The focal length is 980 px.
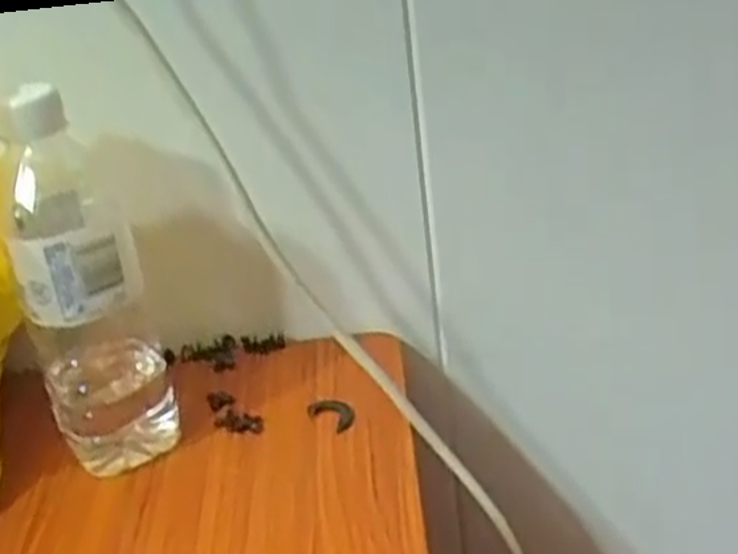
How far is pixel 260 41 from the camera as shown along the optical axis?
1.931 feet

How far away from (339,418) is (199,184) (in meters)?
0.167

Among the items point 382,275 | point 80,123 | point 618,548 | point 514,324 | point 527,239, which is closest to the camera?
point 527,239

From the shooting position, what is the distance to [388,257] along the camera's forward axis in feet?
2.182

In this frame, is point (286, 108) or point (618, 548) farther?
point (618, 548)

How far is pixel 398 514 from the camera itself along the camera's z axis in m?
0.505

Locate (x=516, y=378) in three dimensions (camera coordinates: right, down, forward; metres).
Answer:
(0.090, 0.062, 0.595)

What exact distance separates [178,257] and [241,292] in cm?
4.8

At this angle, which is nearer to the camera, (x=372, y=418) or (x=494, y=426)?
(x=372, y=418)

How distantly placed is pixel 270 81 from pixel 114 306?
173mm

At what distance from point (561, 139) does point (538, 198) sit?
6.6 centimetres

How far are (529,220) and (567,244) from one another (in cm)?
3.1

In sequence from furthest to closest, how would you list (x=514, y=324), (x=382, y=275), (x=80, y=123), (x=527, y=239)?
(x=382, y=275) > (x=80, y=123) > (x=514, y=324) > (x=527, y=239)

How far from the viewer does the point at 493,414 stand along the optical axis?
683 mm

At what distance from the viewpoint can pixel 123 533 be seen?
514 mm

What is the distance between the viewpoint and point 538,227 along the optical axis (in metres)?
0.413

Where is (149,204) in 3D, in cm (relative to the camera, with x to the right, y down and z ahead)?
(-14.0, -4.6, 62.6)

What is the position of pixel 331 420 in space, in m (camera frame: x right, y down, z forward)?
(-0.022, 0.084, 0.573)

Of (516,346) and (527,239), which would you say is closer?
(527,239)

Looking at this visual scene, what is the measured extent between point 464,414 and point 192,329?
0.204m

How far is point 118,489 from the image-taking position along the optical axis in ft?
1.781

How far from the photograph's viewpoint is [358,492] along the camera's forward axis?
527 millimetres

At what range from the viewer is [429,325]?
2.260ft
